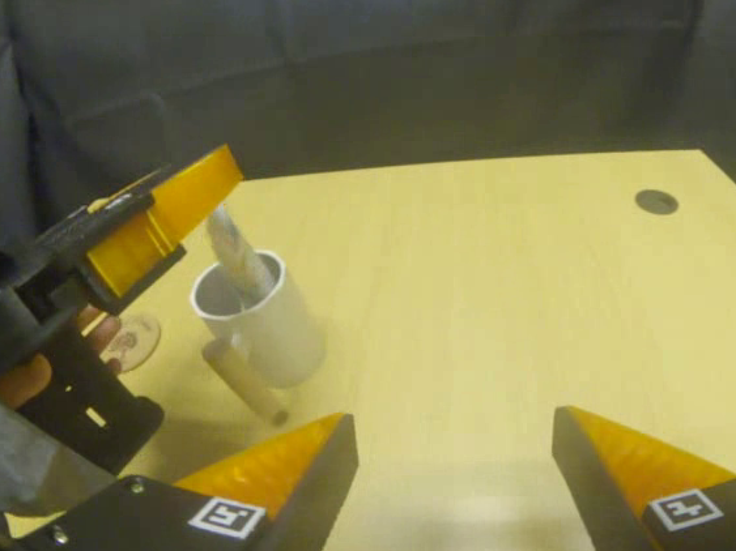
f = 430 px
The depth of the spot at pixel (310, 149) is 0.69 metres.
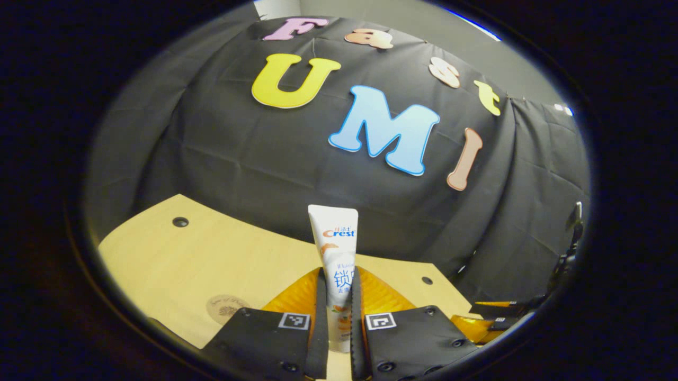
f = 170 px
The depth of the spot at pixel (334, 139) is 0.65 metres.
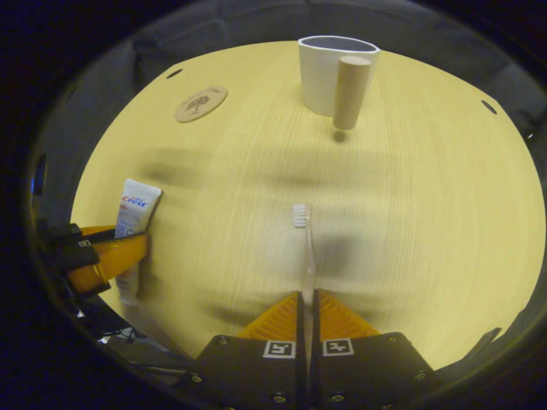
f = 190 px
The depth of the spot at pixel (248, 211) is 0.17 metres.
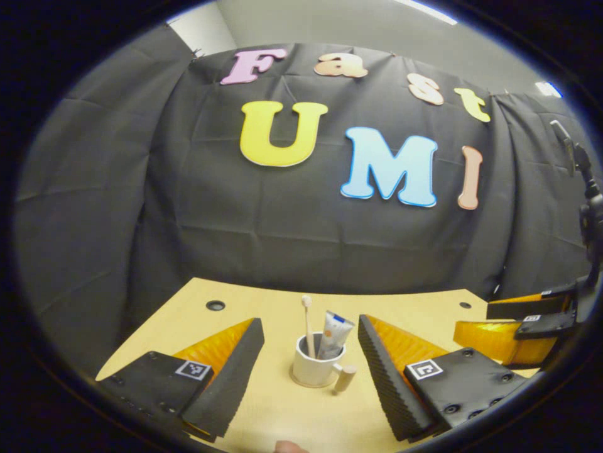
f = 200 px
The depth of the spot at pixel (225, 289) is 0.65 metres.
